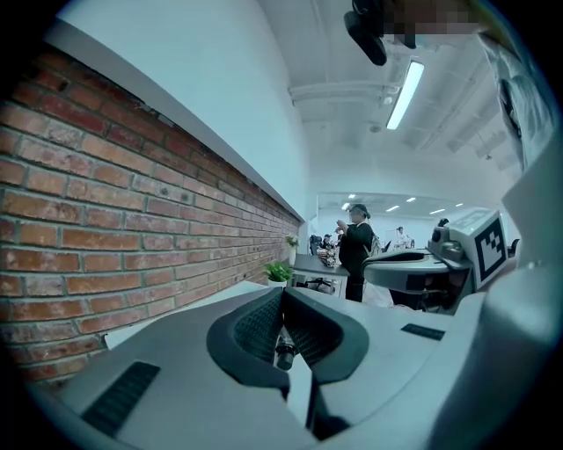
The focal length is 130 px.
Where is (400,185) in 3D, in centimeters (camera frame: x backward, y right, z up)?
(-239.6, 270.7, 91.0)

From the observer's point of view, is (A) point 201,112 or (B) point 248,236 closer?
(A) point 201,112

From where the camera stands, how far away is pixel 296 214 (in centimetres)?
212.5

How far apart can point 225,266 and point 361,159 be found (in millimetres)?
3370

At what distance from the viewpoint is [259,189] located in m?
1.113

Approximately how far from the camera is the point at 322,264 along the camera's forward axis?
1.759m

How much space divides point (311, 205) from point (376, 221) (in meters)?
2.676

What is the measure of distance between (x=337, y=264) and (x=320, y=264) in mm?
231

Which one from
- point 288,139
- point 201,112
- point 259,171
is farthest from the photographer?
point 288,139

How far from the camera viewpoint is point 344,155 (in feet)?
9.010

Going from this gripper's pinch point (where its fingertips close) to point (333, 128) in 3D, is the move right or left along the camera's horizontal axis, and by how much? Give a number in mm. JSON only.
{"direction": "right", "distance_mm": 1005}

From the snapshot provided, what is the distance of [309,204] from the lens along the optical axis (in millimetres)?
2996

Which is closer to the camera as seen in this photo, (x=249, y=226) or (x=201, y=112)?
(x=201, y=112)

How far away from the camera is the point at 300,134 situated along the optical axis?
2.009 meters

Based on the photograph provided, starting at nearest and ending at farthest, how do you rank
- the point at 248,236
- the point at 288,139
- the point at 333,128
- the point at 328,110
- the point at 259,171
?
the point at 259,171, the point at 248,236, the point at 288,139, the point at 328,110, the point at 333,128

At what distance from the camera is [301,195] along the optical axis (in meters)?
2.125

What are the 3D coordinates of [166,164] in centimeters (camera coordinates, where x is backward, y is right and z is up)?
(-38.8, -44.3, 22.9)

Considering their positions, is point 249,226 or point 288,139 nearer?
point 249,226

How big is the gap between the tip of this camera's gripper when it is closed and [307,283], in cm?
328.4

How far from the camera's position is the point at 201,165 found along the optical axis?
54.9 cm

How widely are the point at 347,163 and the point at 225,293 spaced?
10.825 feet

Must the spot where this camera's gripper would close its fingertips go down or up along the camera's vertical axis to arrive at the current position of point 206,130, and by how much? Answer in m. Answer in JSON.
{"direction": "up", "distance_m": 0.432}

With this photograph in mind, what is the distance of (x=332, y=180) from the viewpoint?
284.8 centimetres

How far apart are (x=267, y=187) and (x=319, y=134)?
2.306 metres

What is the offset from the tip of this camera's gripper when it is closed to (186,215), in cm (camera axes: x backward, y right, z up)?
(-39.4, -42.3, 9.1)

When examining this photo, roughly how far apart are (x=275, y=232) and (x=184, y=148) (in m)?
1.223

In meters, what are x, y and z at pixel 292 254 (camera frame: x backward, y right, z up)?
(-1.648, 0.124, -0.379)
